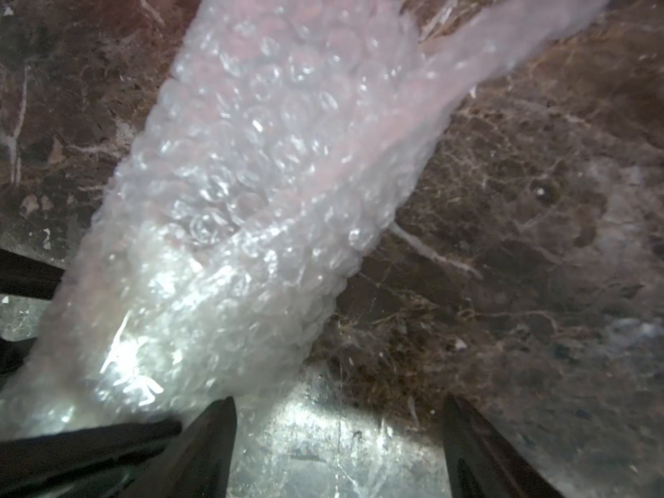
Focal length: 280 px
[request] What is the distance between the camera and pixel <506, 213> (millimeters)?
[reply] 108 millimeters.
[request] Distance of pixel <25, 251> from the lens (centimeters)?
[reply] 17.1 centimeters.
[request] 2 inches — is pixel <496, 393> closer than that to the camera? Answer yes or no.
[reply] No.
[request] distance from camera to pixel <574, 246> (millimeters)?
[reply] 102 millimeters.
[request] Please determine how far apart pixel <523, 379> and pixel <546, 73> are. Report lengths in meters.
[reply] 0.109 meters.
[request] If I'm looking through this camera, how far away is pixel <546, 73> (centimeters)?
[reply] 10.7 centimeters.
